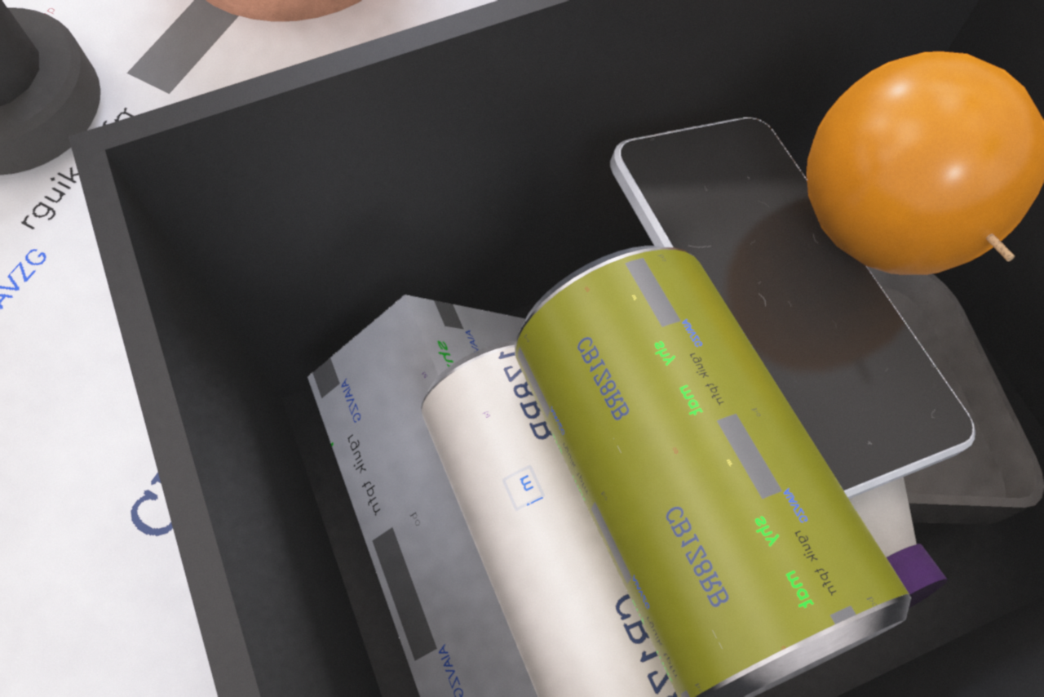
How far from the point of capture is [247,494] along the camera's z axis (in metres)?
0.28

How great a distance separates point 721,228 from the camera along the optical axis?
320mm

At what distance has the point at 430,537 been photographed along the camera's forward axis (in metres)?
0.34

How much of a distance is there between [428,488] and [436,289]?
0.12 m

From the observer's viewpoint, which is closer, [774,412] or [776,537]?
[776,537]

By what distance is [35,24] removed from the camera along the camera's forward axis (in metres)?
0.52

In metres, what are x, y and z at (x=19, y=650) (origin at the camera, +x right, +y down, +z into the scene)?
(-0.239, 0.143, 0.416)

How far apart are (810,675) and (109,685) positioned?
328 millimetres

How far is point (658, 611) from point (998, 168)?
0.559ft

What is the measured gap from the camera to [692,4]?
12.48 inches

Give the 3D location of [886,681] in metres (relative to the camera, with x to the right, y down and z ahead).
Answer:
(0.158, 0.144, 0.379)

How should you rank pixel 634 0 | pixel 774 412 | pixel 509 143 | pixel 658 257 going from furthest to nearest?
pixel 509 143 → pixel 634 0 → pixel 658 257 → pixel 774 412

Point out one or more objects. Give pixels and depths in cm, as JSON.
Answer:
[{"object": "can", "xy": [701, 477], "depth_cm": 22.3}]

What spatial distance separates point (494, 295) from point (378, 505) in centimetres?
14.3

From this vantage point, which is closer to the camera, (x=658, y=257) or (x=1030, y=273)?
(x=658, y=257)

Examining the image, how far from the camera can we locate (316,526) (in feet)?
1.33

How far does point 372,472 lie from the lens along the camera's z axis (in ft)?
1.19

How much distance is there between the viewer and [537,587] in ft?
0.87
